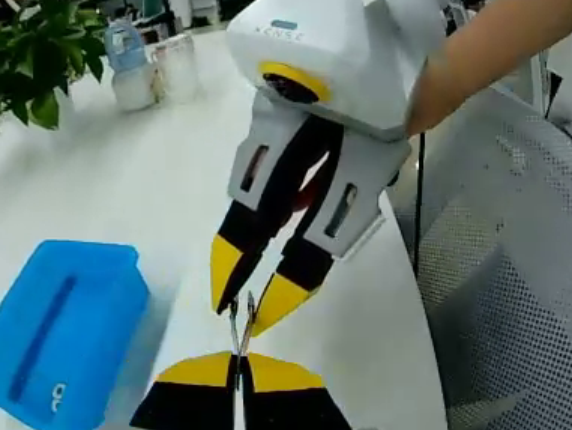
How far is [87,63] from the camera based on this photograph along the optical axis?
1.569 ft

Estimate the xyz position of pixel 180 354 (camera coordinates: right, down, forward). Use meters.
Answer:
(-0.080, 0.112, 0.225)

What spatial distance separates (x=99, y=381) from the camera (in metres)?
0.18

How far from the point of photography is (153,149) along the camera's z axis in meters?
0.47

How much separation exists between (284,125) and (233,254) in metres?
0.08

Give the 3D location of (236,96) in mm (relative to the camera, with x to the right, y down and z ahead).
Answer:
(-98, -242, 614)

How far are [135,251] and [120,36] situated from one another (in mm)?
533

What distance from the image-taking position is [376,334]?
0.758 ft

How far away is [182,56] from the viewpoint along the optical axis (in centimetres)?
55.6

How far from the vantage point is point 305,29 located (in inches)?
3.52

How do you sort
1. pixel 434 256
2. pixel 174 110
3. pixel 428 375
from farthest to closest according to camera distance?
1. pixel 174 110
2. pixel 434 256
3. pixel 428 375

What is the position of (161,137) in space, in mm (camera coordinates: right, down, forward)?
(-214, -134, 506)

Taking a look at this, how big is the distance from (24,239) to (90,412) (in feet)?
0.97

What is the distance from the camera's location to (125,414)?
18.1 cm

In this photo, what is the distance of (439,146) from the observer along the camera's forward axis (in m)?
0.28

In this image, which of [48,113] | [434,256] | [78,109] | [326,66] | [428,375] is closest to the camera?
[326,66]

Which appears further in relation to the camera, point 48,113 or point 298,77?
point 48,113

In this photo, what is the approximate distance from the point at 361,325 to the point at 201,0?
5811 mm

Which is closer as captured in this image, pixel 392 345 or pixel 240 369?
pixel 240 369

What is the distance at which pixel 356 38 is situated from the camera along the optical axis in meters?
0.09

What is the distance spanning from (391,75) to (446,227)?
0.23 m

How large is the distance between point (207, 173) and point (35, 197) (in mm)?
306

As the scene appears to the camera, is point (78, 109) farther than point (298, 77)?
Yes
